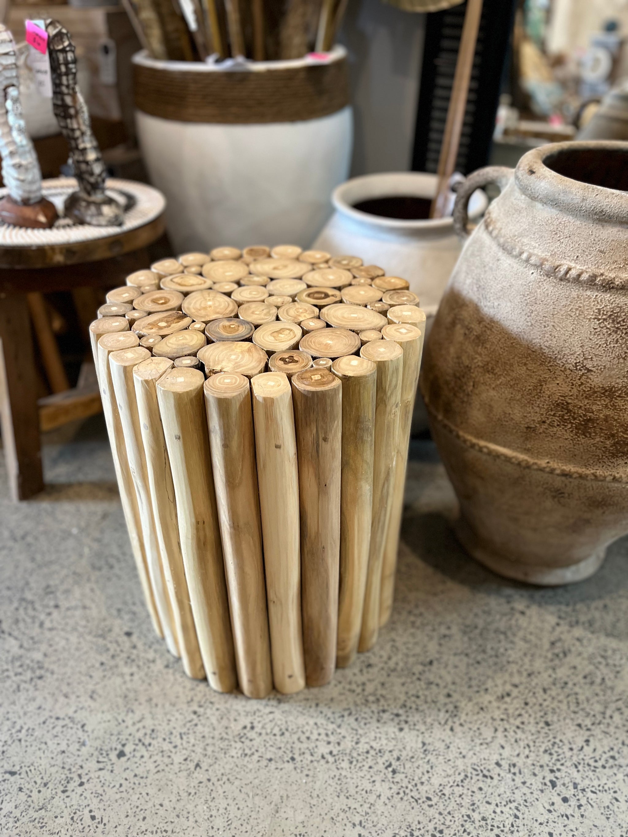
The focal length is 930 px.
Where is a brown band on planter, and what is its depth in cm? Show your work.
Pixel: (242, 93)
Edges: (135, 94), (347, 91)
Span in the image = √((347 - 135)² + (94 - 91)²) = 212 px
Real span ≈ 36.6 cm
Depth = focal length · real span / span in the image = 930 · 36.6 / 212 = 160.6 cm
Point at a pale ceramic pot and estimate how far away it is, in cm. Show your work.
Pixel: (242, 152)
Edges: (138, 127), (346, 176)
Span in the image = √((346 - 138)² + (176 - 127)²) = 214 px
Real span ≈ 38.4 cm
Depth = focal length · real span / span in the image = 930 · 38.4 / 214 = 166.9 cm
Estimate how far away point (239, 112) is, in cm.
159.1
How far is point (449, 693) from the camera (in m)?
1.24
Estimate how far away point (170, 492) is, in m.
1.10
